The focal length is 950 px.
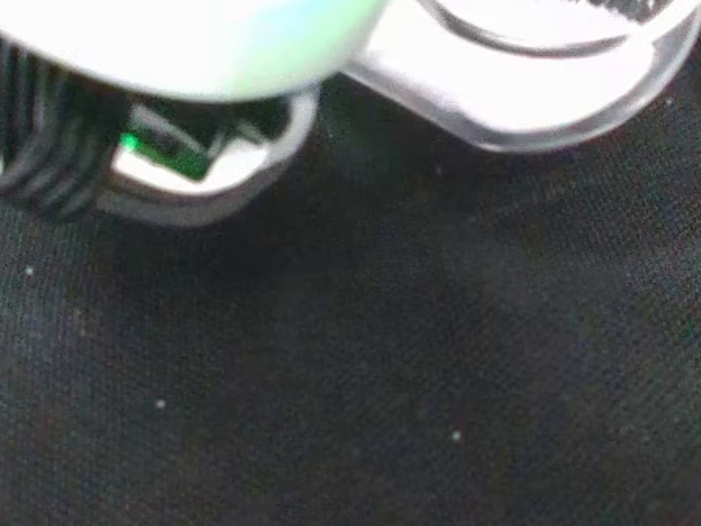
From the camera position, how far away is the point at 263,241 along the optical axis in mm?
110

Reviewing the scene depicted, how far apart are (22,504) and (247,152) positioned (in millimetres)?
41

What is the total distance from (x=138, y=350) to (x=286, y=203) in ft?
0.08

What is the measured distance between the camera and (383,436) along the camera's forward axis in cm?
9.2

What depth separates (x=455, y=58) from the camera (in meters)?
0.10

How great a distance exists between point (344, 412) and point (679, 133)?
0.06 metres

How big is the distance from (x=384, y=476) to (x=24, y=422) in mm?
37

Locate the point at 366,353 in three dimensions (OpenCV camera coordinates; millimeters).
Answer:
(2, 9, 99)

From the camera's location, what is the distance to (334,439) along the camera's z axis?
93 millimetres

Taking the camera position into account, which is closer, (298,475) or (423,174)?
(298,475)

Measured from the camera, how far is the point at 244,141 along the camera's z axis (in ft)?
0.32

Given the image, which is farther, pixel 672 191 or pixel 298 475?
pixel 672 191

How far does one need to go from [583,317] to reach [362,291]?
0.077 feet

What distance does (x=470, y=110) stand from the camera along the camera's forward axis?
10.5cm

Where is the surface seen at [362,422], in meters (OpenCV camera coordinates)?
(0.001, 0.016, 0.094)

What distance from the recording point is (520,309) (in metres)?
0.10

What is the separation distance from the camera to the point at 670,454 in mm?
89

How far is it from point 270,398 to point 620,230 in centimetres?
4.4

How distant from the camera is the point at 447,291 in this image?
0.10m

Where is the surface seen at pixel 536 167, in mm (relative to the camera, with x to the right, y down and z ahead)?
(22, -11, 115)
